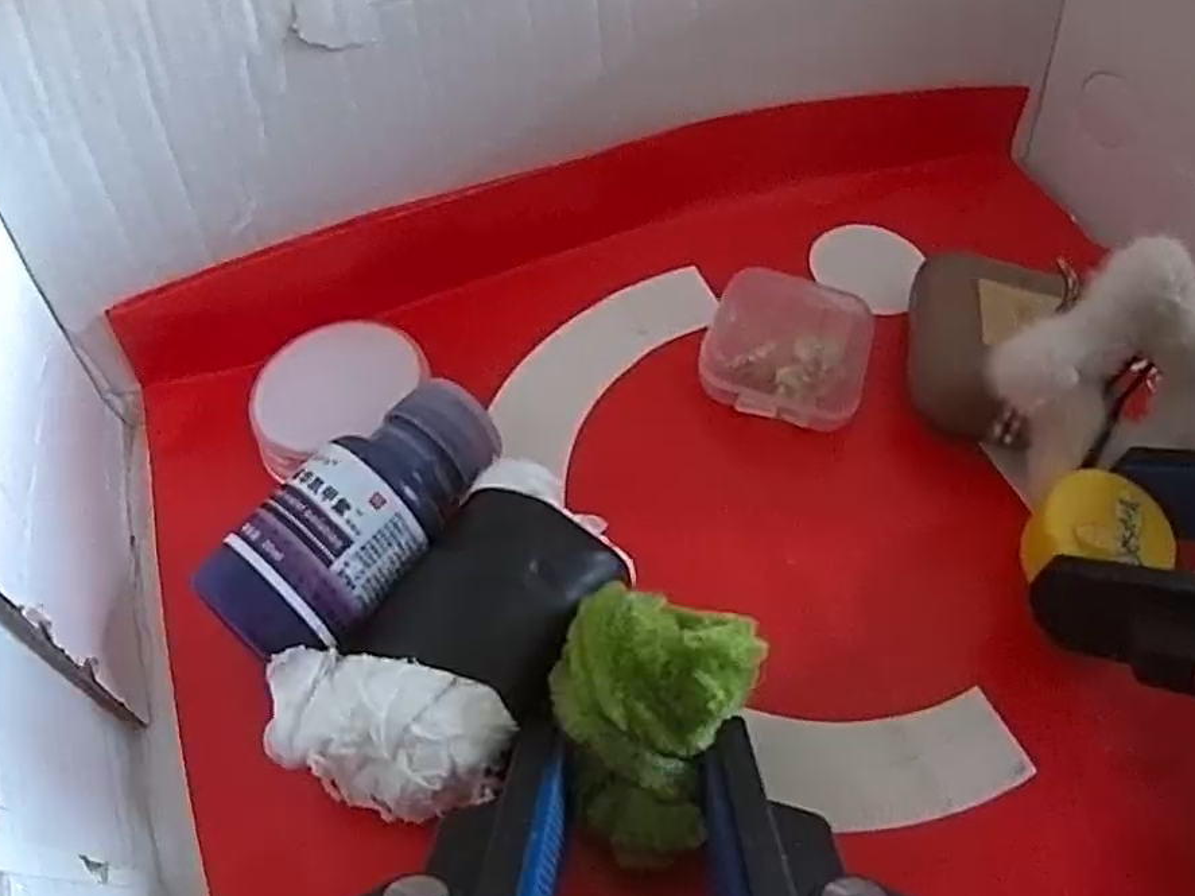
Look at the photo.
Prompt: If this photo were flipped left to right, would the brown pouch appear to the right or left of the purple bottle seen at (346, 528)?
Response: left

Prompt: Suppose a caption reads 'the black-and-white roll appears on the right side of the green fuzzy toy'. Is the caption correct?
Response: no

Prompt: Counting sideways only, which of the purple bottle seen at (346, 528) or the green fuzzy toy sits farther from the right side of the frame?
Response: the purple bottle

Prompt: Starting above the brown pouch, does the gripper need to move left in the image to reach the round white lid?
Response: yes

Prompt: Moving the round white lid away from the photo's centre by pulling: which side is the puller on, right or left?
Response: left

